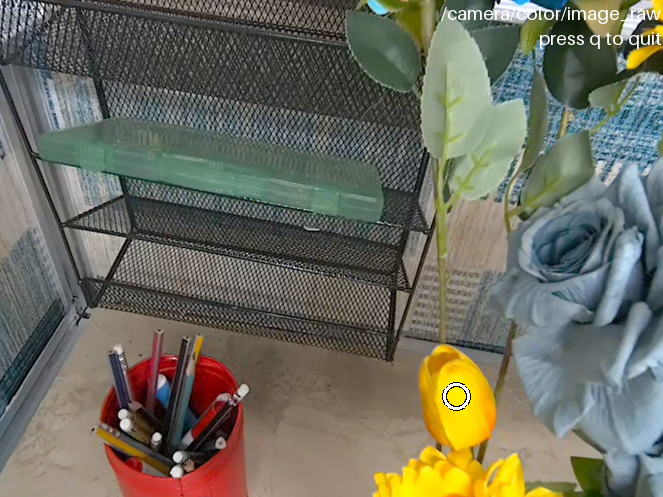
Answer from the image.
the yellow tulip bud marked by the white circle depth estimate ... 22.6 centimetres.
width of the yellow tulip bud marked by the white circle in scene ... 3.2 centimetres.
